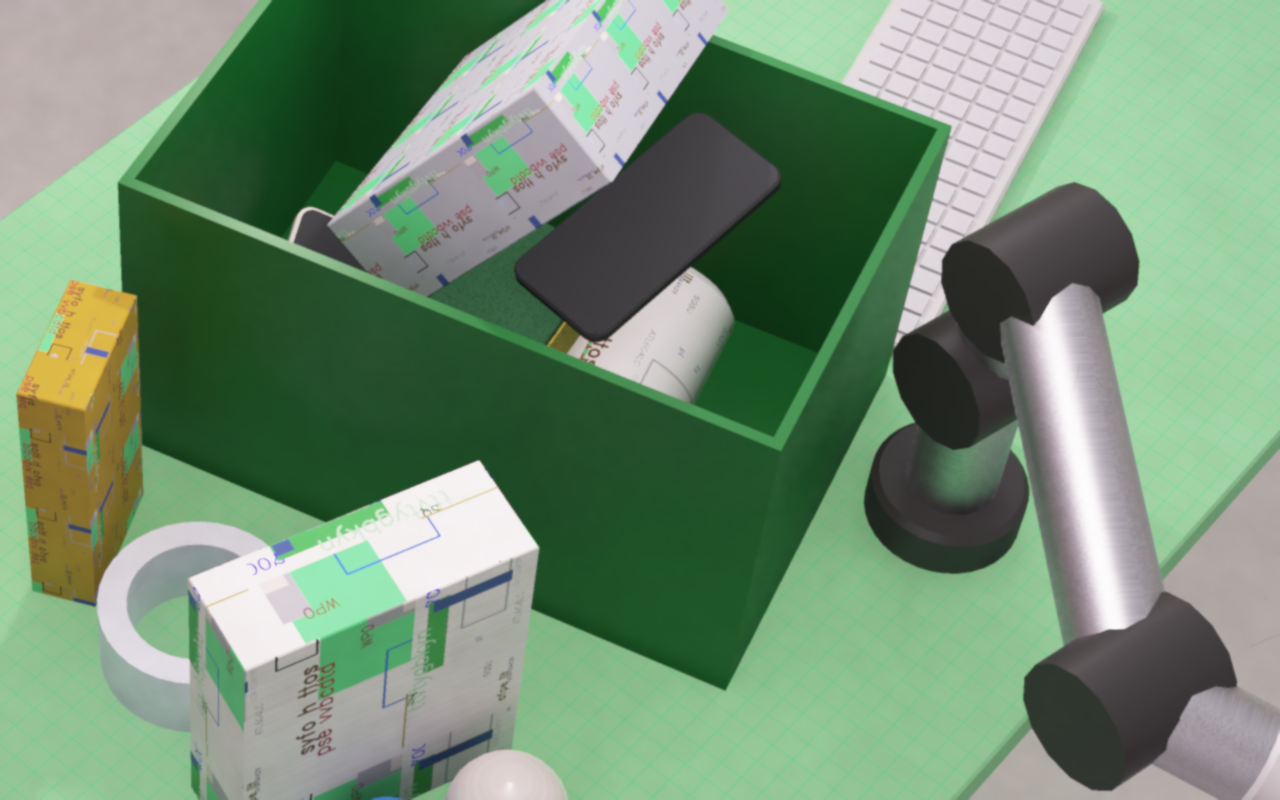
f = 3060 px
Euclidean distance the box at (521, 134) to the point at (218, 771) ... 0.36 m
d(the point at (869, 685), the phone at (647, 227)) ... 0.29 m
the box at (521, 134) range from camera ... 1.56 m
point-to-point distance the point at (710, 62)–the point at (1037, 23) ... 0.40 m
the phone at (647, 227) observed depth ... 1.69 m
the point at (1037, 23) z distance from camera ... 2.06 m
